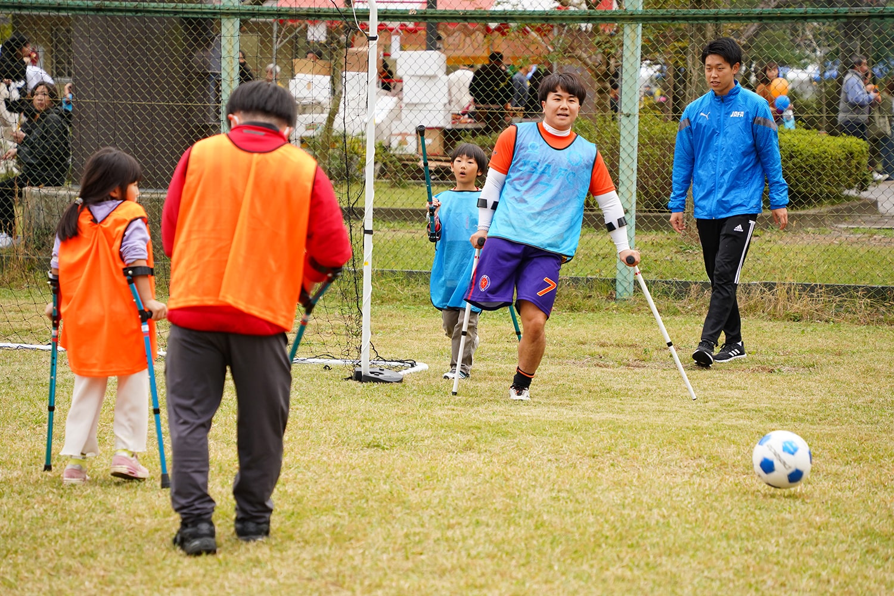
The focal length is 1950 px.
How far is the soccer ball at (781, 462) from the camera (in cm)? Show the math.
Endpoints: (752, 458), (812, 458)
Real size ≈ 23.6 cm
Apparent size = 812 - 752 = 60 px
Depth = focal length * real size / apparent size = 1950 * 23.6 / 60 = 767.0 cm
